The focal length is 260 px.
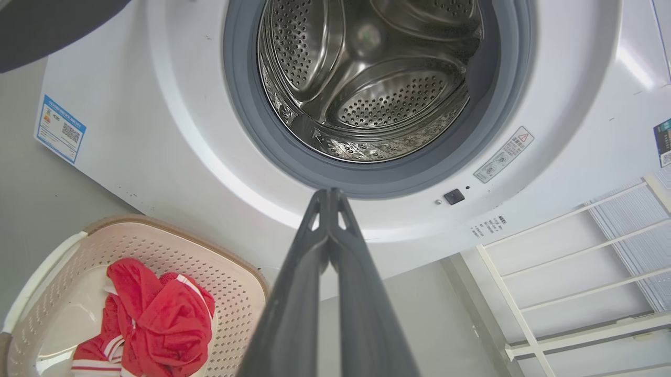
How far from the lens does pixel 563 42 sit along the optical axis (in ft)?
0.788

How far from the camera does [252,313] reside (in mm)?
434

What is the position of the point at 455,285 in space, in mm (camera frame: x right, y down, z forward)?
(729, 636, 1524)

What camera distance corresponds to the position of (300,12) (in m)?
0.600

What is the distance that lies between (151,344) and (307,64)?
25.16 inches

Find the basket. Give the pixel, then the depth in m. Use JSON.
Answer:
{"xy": [230, 277], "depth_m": 0.447}

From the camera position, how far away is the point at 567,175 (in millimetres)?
304

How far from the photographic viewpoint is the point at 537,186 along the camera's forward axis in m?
0.318

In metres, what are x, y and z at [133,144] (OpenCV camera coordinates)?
(-0.294, -0.052, 0.371)

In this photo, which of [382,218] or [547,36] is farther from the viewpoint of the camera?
[382,218]

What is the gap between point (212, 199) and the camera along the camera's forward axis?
41.4cm

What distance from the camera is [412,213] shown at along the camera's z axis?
39.9 cm

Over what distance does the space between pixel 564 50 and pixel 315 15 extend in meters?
0.514

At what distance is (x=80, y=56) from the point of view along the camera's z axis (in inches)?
11.79

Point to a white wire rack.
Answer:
(588,250)

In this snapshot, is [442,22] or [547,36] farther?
[442,22]

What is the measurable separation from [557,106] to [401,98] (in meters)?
0.433

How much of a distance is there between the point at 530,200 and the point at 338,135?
19.43 inches

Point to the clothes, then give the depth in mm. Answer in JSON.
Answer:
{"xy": [157, 324], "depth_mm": 332}

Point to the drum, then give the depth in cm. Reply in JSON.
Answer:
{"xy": [367, 78], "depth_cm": 65.4}

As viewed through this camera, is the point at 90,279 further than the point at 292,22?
No
